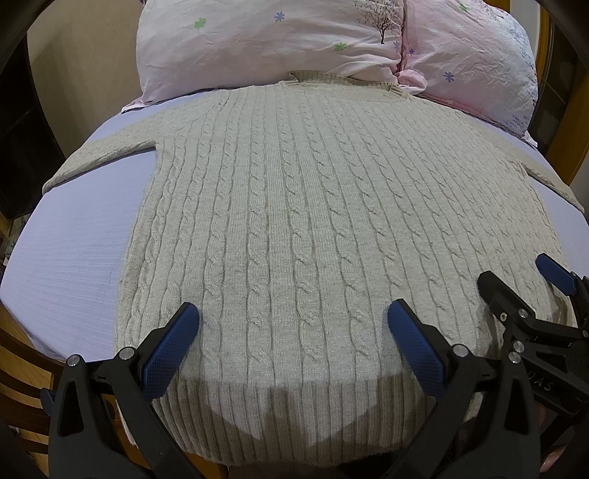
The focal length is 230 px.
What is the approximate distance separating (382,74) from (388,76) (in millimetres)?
14

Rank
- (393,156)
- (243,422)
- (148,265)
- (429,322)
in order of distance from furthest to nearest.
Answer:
1. (393,156)
2. (148,265)
3. (429,322)
4. (243,422)

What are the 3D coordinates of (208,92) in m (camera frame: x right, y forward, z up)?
(-0.143, 0.299, 0.261)

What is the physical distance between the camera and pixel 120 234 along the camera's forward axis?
155 millimetres

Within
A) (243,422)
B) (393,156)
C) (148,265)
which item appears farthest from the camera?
(393,156)

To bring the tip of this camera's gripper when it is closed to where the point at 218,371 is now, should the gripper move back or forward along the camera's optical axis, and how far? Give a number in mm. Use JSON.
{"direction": "back", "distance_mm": 29}

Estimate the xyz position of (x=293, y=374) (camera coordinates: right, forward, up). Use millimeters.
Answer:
(0, 101, -63)

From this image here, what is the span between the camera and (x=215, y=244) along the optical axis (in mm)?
145

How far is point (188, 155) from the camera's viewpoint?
0.20m

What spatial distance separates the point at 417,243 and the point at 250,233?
114 millimetres

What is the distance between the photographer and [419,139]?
213 millimetres

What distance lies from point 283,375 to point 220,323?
0.04 meters

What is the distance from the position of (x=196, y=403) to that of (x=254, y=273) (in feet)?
0.28

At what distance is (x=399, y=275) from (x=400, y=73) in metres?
0.42

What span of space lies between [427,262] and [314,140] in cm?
15.3

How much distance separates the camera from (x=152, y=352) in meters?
0.07

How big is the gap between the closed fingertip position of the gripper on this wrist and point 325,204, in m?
0.08

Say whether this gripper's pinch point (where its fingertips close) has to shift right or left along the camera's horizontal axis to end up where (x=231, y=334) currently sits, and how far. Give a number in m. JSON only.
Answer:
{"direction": "left", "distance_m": 0.033}

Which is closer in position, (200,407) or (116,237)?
(200,407)

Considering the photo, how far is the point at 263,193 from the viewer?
0.17m

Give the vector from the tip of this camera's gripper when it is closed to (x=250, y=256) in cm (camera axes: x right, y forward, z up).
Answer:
(-2.6, 0.9, 2.9)

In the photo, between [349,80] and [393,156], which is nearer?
[393,156]

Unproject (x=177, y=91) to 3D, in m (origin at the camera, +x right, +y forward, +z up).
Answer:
(-0.209, 0.299, 0.281)

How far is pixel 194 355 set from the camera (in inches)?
4.16

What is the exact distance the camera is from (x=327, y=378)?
0.327 ft

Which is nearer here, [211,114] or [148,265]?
[148,265]

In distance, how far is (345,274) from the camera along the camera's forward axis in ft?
0.43
